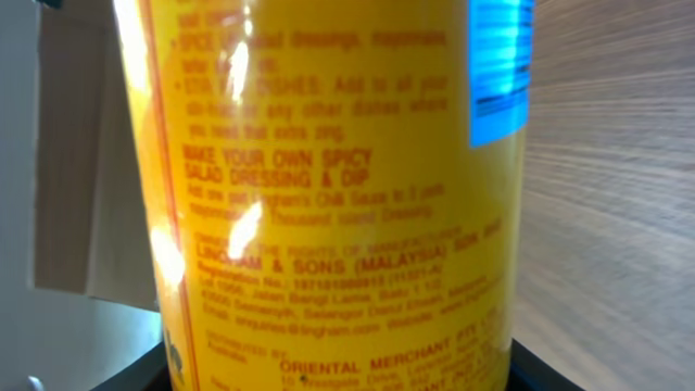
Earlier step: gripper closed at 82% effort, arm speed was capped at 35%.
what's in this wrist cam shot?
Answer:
A close-up of a yellow-orange chilli sauce bottle with red label text, held in front of a brown wood-grain surface, with dark gripper parts at the bottom corners.
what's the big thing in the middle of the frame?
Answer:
It's a bottle of Lingham's chilli sauce, seen from its back label.
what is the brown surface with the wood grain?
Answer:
It looks like a wooden tabletop or floor.
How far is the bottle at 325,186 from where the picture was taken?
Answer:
Somewhere near 4.4 cm.
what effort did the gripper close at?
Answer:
82%
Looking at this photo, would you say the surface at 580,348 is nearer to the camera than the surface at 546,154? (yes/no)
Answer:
Yes
